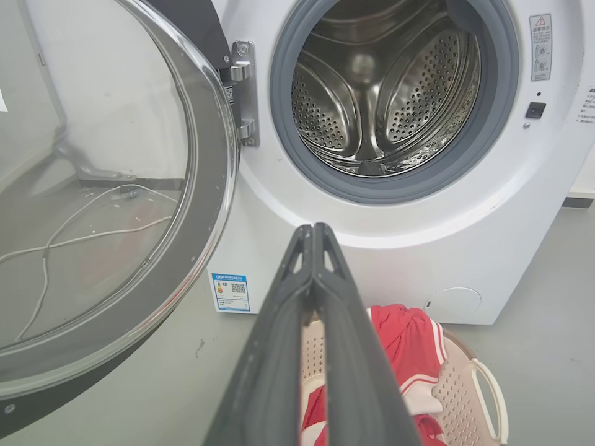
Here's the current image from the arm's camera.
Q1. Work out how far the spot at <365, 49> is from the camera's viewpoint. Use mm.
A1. Approximately 708 millimeters

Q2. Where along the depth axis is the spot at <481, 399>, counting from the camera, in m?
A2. Approximately 0.414 meters

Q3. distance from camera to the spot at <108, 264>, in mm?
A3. Approximately 306 millimeters

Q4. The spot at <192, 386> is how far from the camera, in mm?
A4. Approximately 585 millimeters

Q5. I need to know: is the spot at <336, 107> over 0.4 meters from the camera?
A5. Yes

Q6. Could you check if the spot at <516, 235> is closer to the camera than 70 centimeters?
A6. Yes

